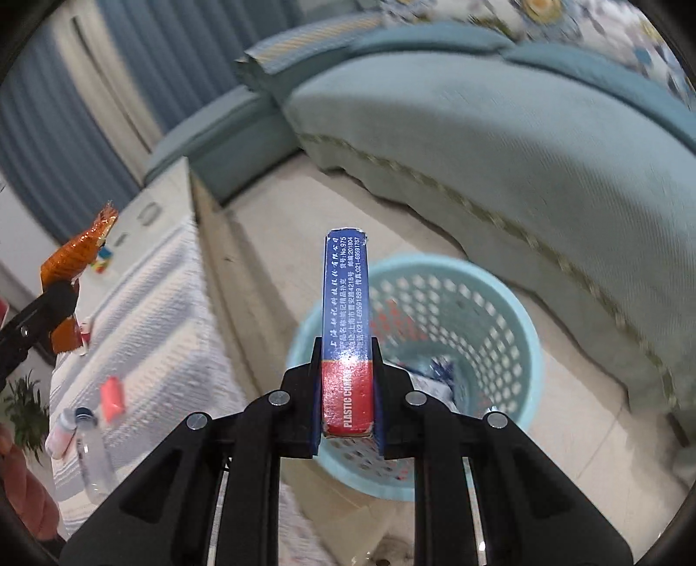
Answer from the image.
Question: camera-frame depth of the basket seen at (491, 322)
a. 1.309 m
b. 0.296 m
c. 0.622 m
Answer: b. 0.296 m

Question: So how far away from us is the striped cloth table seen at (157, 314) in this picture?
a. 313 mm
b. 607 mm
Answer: a. 313 mm

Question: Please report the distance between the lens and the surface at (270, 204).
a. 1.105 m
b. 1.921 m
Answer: a. 1.105 m

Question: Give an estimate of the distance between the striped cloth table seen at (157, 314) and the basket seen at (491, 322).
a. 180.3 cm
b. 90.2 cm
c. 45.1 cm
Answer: c. 45.1 cm

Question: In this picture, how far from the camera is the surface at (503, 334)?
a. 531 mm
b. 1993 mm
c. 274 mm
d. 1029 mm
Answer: c. 274 mm

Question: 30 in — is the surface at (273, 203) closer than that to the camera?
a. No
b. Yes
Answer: a. No

